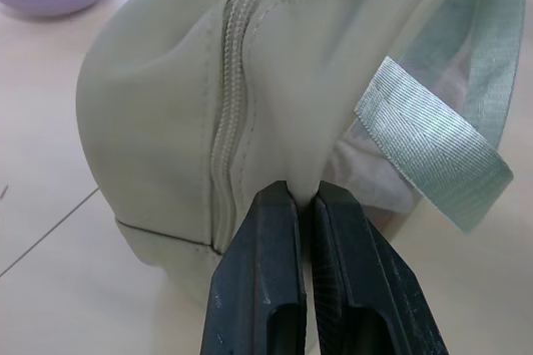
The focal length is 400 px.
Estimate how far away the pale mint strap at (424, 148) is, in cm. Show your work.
Physical size ~ 2.0 cm
Edges: (402, 173), (456, 114)
Apparent size = sqrt((456 - 402)**2 + (173 - 114)**2) = 80 px
Depth = focal length * physical size / apparent size = 400 * 2.0 / 80 = 10.0 cm
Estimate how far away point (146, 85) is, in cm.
10.6
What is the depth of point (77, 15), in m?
0.373
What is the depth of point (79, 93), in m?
0.116
